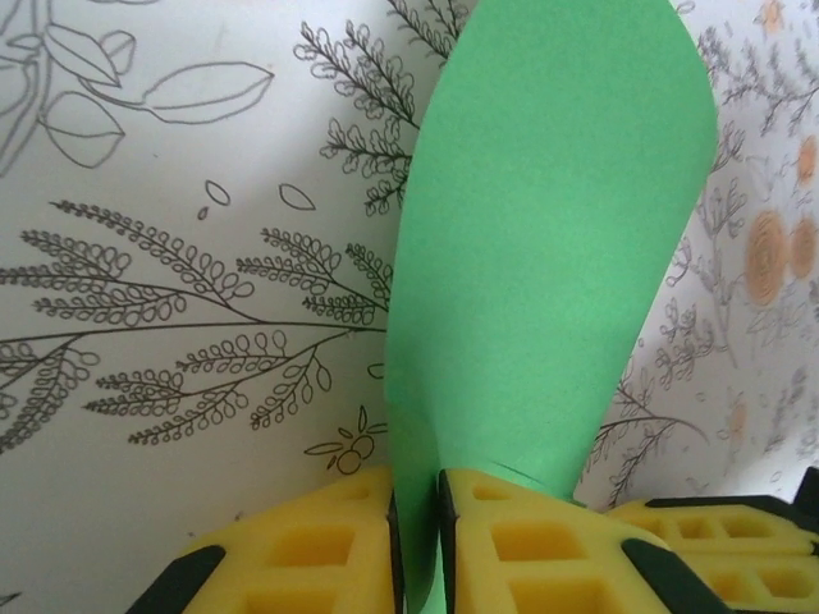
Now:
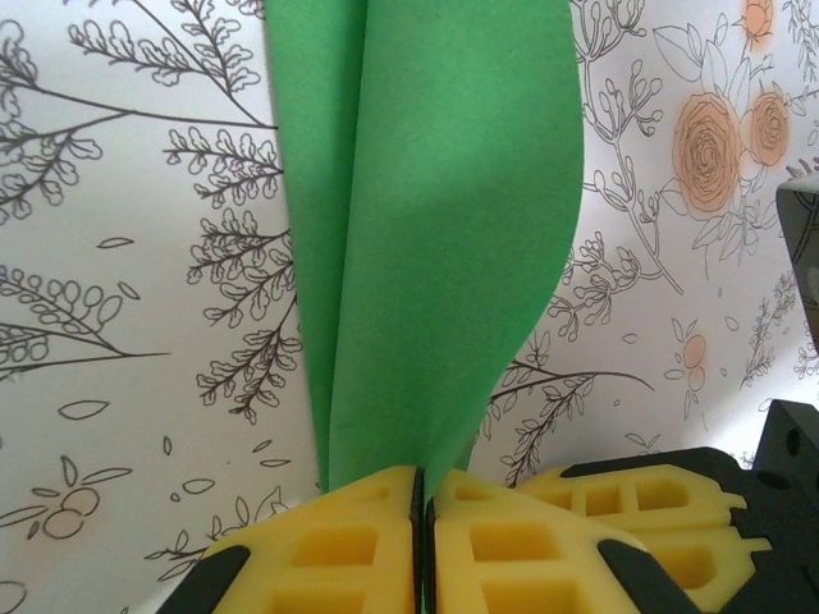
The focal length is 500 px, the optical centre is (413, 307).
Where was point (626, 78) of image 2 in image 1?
[727, 190]
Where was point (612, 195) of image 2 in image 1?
[706, 278]
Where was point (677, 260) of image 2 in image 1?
[737, 339]
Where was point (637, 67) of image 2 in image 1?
[734, 183]
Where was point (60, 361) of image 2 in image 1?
[377, 328]
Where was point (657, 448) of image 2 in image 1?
[704, 495]
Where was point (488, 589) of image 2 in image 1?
on the gripper
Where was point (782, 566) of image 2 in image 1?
out of view
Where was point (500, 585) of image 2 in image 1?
on the gripper
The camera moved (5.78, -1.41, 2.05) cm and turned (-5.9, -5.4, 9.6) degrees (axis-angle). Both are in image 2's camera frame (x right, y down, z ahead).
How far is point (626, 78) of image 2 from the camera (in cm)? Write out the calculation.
Same point in image 1: (727, 190)
Lens distortion: small
Without the rotation = (727, 190) rotated by (5.9, 5.4, -9.6) degrees = (779, 63)
Disparity in x = 779 - 626 = 153 px
Pixels from centre = 779 - 413 = 366 px
Depth = (focal length × move right - pixels from centre × move ahead) / disparity = (500 × 5.78 - 366 × 2.05) / 153 = (2890 - 750.3) / 153 = 2139.7 / 153 = 14.0 cm
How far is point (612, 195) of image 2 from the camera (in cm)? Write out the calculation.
Same point in image 1: (706, 278)
Lens distortion: small
Without the rotation = (706, 278) rotated by (5.9, 5.4, -9.6) degrees = (764, 166)
Disparity in x = 764 - 612 = 152 px
Pixels from centre = 764 - 413 = 351 px
Depth = (focal length × move right - pixels from centre × move ahead) / disparity = (500 × 5.78 - 351 × 2.05) / 152 = (2890 - 719.55) / 152 = 2170.45 / 152 = 14.3 cm
